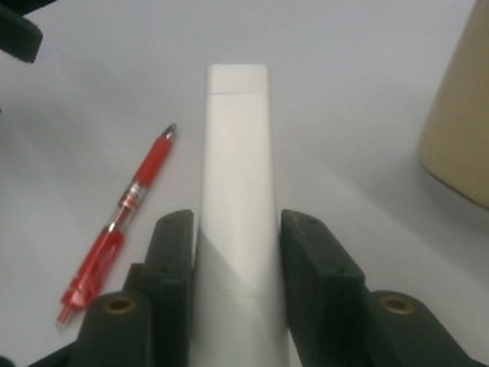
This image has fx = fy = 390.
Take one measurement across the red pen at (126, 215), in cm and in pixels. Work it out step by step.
True size ≈ 14.1 cm
Opposite edges: (64, 323), (175, 131)
Size in the image = √((175 - 64)² + (323 - 131)²) = 222 px
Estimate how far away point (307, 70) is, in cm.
28.7
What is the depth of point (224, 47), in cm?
31.7
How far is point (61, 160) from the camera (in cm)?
27.8
